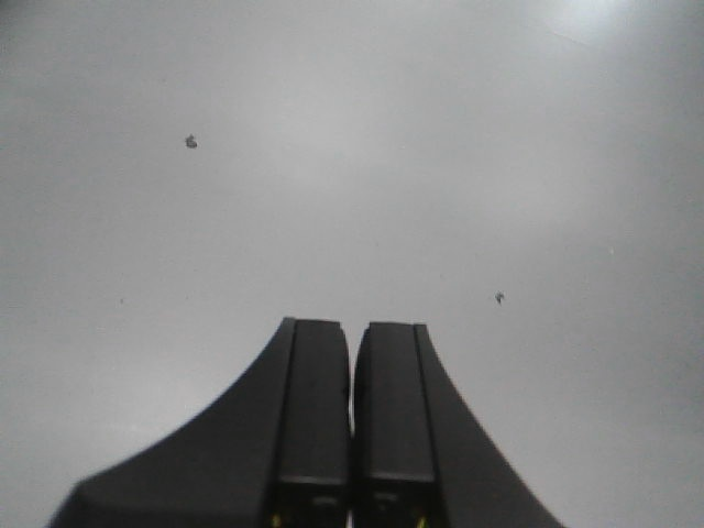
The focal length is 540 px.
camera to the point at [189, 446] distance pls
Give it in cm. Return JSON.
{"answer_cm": 7.0}
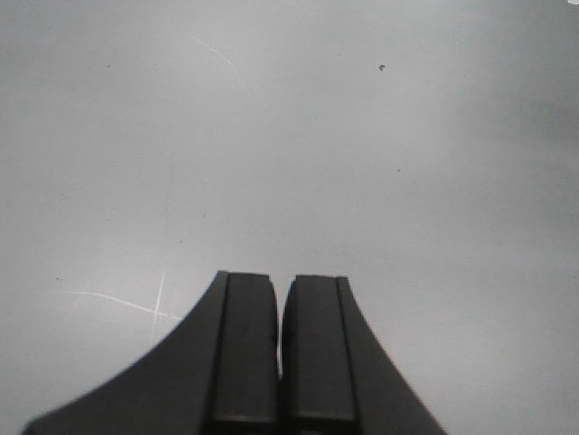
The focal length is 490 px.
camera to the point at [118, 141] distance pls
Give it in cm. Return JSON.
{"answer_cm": 117.1}
